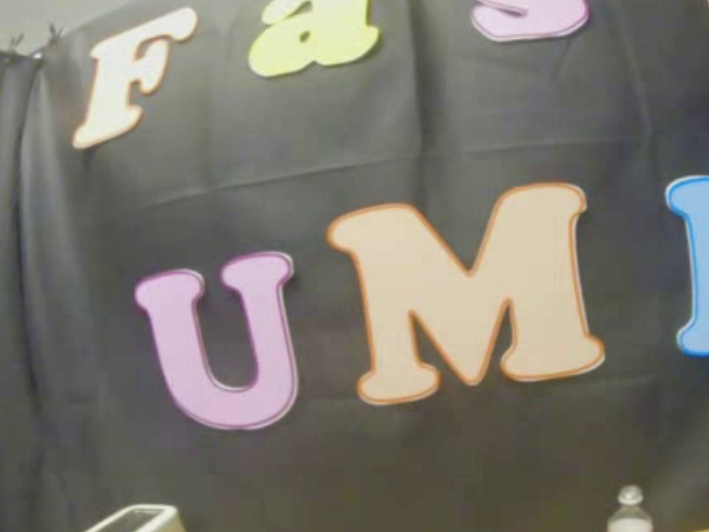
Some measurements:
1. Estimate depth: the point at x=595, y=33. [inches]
29.0 inches
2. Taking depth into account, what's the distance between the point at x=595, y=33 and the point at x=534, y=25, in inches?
3.9 inches
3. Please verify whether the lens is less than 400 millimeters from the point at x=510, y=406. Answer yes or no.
No
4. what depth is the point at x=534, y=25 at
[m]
0.769 meters
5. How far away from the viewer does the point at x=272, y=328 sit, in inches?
31.9 inches
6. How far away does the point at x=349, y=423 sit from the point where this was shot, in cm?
77.4 centimeters
